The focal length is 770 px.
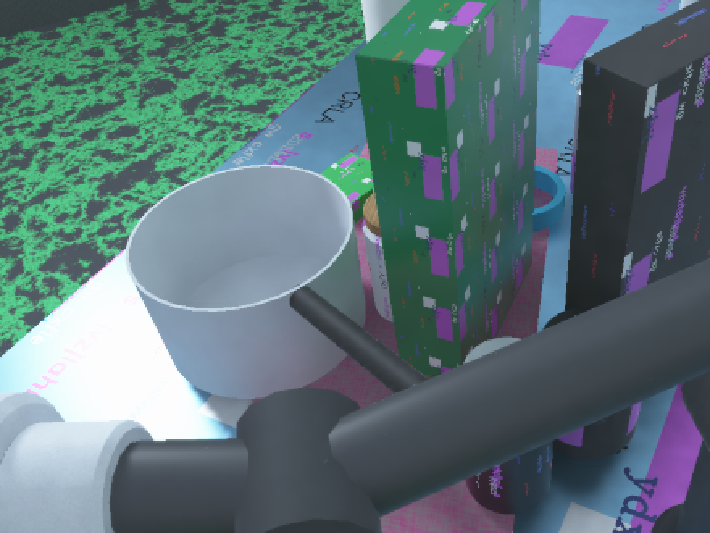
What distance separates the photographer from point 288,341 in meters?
0.657

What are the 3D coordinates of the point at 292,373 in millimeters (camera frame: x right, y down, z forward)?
(-54, 95, 685)

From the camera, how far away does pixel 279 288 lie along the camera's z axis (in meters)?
0.797

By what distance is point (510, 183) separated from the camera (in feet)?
2.090

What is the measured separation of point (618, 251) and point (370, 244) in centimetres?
21.8

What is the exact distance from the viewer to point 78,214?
201.2 cm

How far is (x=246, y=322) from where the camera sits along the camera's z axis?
630mm

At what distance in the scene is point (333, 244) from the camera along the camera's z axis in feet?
2.594

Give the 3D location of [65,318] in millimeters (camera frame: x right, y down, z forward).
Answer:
(-292, 54, 814)

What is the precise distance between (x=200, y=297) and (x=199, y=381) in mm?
121

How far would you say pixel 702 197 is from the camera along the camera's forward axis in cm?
60.2

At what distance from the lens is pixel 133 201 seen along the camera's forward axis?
202.4cm

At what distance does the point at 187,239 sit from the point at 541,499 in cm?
42.3

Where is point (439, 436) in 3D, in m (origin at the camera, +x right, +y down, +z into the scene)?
(0.032, 0.064, 0.287)

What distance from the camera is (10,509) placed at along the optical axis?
0.297m
